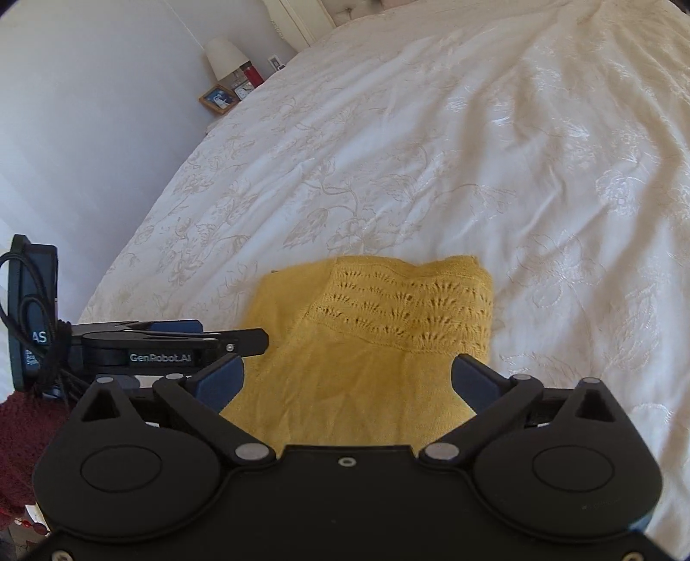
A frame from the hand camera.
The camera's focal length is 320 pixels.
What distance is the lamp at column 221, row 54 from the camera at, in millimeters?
1270
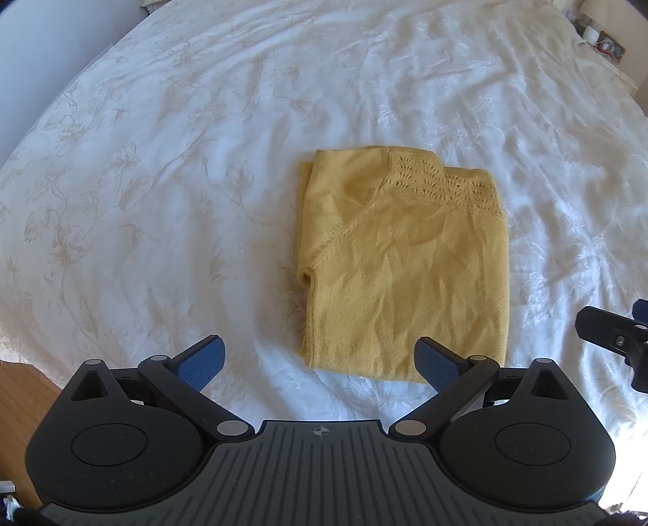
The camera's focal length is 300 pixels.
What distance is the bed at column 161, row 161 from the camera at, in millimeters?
339
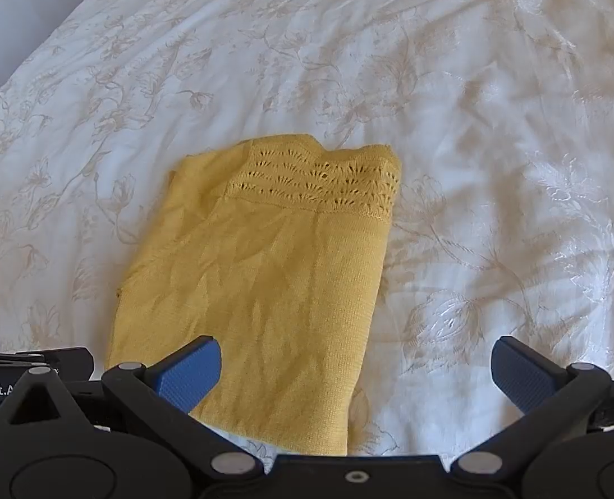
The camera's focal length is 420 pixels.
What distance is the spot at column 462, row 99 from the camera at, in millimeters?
355
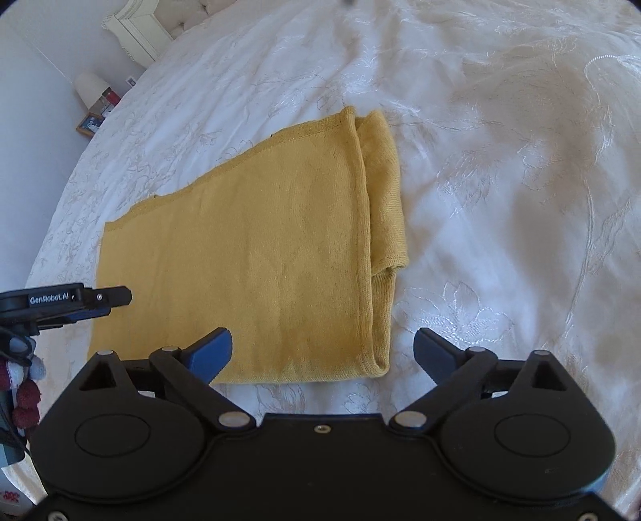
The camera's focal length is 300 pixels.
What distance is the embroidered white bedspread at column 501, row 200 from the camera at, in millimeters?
174
